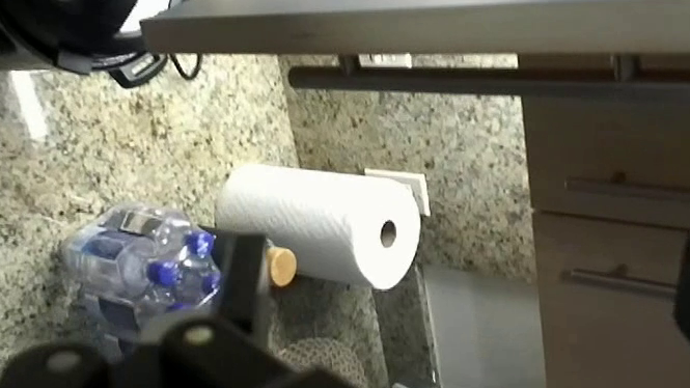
### Give me the depth of the bar handle @ [513, 83]. Report lengths in millimeters.
297 millimeters

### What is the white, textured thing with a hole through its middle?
A paper towel roll

### So how far away from us is point [544, 257] in this picture? Report lengths in millimeters.
754 millimeters

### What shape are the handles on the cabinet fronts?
They are long, straight, thin bars.

### Is it the case that point [3, 159] is closer to the camera than point [309, 101]? (yes/no)
yes

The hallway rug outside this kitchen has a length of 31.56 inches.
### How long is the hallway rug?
31.56 inches

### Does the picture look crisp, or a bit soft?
A bit soft

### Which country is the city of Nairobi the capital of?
Kenya

### Along the viewing direction, how far away is point [389, 328]? Report lengths in millimeters.
1363 millimeters

